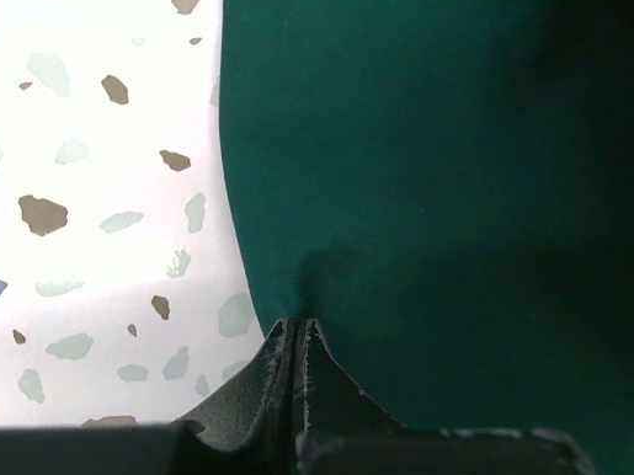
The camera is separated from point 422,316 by 19 cm.
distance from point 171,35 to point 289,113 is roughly 6 cm
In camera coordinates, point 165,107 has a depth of 20 cm.
